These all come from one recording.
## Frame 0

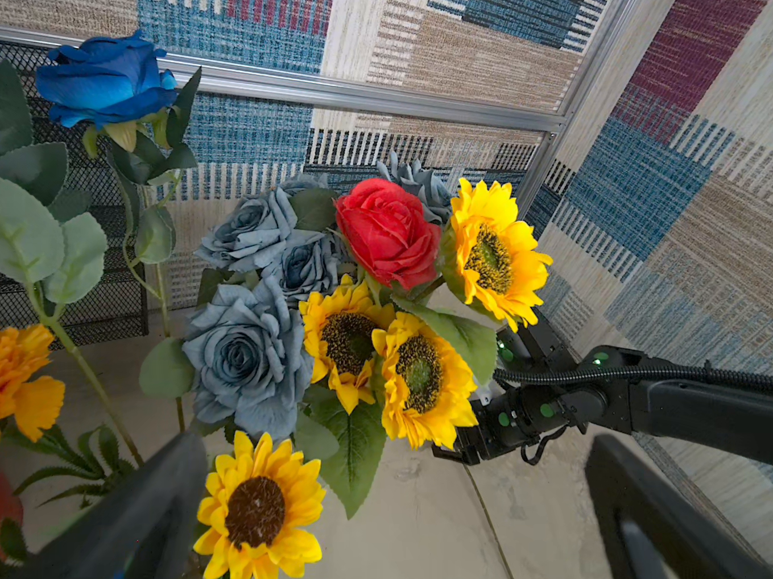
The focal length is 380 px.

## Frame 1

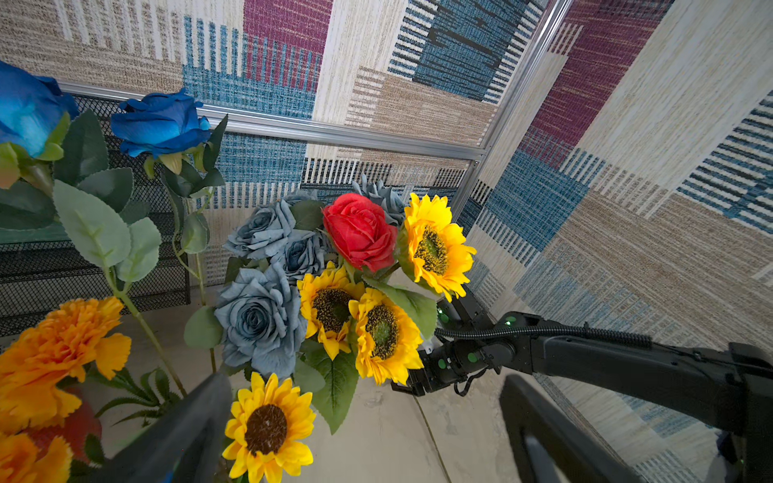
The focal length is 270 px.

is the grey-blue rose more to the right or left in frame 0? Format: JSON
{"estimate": "left"}

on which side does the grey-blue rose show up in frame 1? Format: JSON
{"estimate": "left"}

